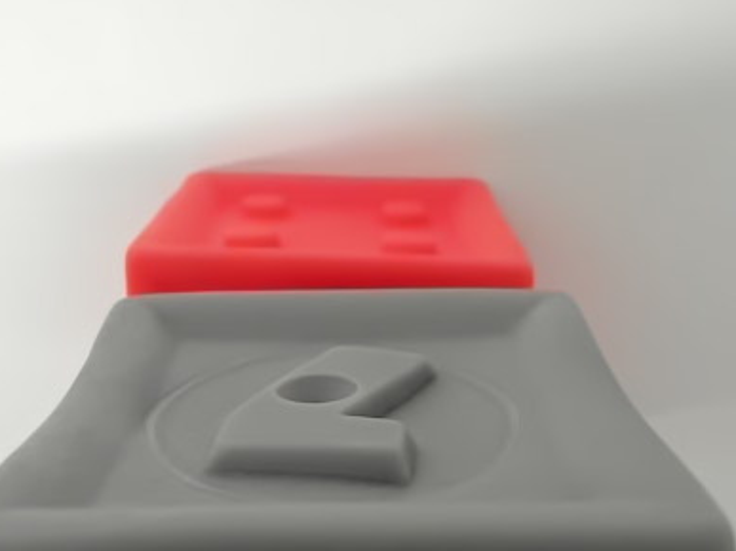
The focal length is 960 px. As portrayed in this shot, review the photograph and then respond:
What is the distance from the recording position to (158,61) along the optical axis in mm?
169

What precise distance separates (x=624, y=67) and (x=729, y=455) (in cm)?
7.9

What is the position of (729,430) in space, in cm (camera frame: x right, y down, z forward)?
(7.1, 3.0, 19.0)

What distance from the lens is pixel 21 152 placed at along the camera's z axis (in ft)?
0.568

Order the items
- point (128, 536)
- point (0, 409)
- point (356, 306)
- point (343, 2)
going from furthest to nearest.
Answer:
point (0, 409)
point (343, 2)
point (356, 306)
point (128, 536)

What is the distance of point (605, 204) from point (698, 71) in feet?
0.091

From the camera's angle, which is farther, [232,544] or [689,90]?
[689,90]

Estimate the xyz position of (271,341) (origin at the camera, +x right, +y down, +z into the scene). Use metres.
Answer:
(-0.011, 0.007, 0.104)

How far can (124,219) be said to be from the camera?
0.580ft

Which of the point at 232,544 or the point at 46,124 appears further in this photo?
the point at 46,124

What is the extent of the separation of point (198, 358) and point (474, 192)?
0.269 feet

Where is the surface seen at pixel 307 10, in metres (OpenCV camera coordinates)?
(-0.011, -0.046, 0.167)

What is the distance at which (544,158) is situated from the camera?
6.88 inches

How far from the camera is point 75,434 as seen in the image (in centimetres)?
8.3

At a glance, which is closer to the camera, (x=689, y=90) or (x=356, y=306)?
(x=356, y=306)

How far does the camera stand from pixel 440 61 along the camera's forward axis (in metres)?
0.170

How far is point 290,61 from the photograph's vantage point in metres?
0.169

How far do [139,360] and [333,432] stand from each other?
0.026 meters

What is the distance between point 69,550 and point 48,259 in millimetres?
118

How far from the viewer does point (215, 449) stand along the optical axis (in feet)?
0.262

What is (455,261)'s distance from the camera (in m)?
0.126

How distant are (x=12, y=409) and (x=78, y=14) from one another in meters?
0.077

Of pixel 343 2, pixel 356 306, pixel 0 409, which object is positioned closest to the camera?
pixel 356 306
